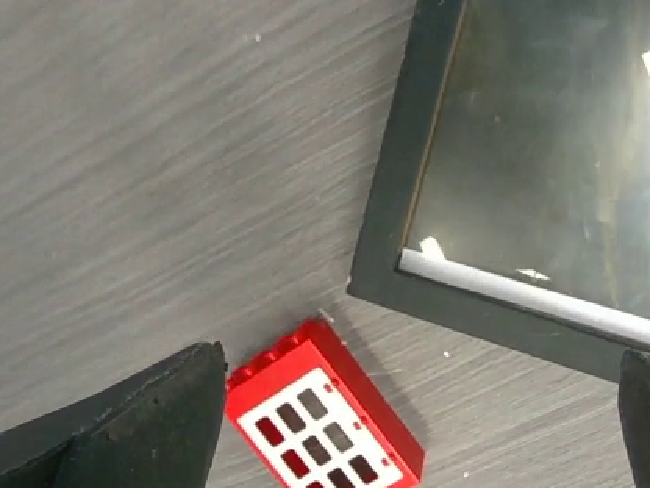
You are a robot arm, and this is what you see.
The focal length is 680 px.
### Please report the distance between the lens and the spot at pixel (214, 412). I need it in millimeters. Number only.
145

### At what distance from the camera does the spot at pixel (478, 468) appear? I need it in millimeters. Number only.
367

### What's the distance to the spot at pixel (482, 388) from the camera position? I need it in millimeters. Number only.
357

